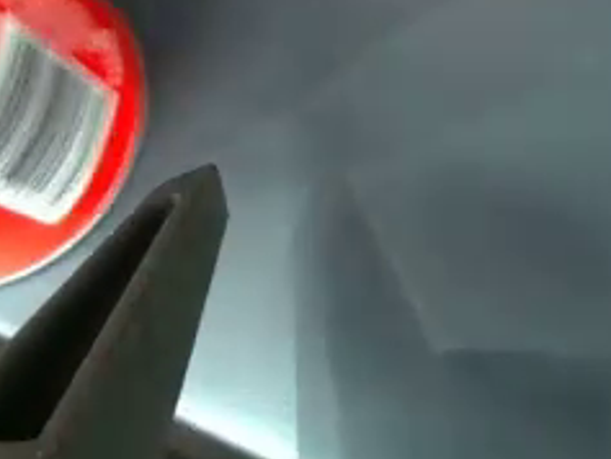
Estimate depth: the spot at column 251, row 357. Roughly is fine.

Looking through the camera, the spot at column 251, row 357 is about 6 inches away.

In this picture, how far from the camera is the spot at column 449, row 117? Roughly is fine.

The spot at column 449, row 117 sits 6 inches from the camera.

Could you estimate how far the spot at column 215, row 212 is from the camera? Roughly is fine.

From the viewpoint of this photo, the spot at column 215, row 212 is 5 inches away.

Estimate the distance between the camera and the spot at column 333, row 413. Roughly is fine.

The camera sees the spot at column 333, row 413 at a depth of 6 inches.

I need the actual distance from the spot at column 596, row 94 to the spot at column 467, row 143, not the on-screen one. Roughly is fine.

Measured point to point, the spot at column 596, row 94 and the spot at column 467, row 143 are 1 inch apart.

